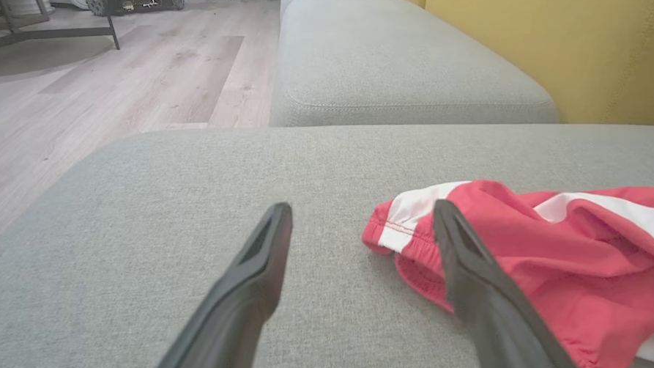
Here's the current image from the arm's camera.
The yellow backrest at pixel (609, 12) and pixel (588, 290) are 63.6cm apart.
Measured in 3D, the distance from pixel (174, 312) to pixel (549, 345) is 23.6cm.
A string stretched from pixel (447, 171) to pixel (166, 203) would measure 27.1cm.
Measured from the camera, pixel (588, 290) is 20.4cm away.
